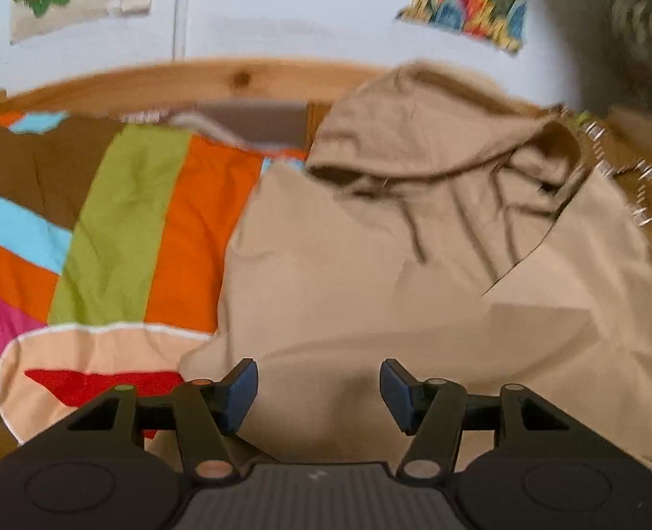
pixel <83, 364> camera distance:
20 cm
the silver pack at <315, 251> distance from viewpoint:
not in view
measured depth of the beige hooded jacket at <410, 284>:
28 cm
